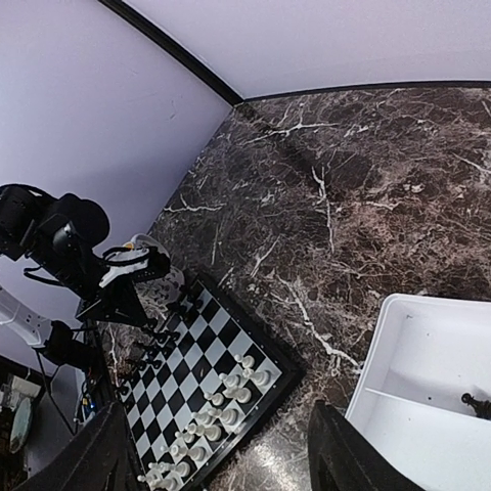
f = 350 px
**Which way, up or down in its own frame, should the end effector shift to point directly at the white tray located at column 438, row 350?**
Go down.

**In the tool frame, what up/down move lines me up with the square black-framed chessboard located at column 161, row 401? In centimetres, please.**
Go 32.6 centimetres down.

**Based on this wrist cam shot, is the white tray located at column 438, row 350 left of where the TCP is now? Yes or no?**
No.

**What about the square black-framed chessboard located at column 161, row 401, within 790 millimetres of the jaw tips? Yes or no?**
Yes.

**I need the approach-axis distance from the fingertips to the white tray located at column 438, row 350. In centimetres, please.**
About 12.4 centimetres, forward only.

